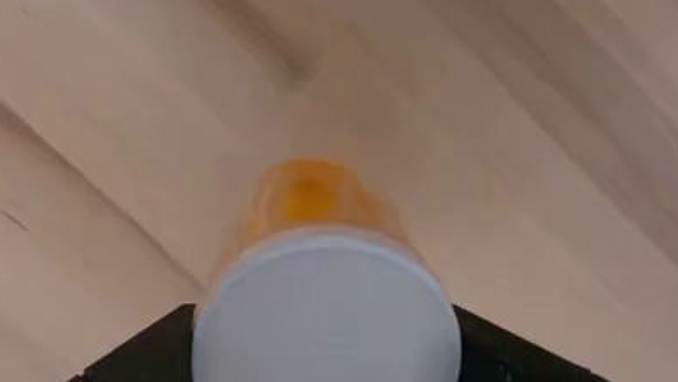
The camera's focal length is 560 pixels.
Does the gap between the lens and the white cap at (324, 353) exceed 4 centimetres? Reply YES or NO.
YES

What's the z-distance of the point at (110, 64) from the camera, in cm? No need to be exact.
About 18 centimetres from the camera.

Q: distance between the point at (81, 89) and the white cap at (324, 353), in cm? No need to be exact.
It's about 14 centimetres.

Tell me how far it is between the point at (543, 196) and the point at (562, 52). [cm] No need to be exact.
Roughly 4 centimetres in a straight line.

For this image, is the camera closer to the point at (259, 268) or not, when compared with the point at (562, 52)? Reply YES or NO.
YES

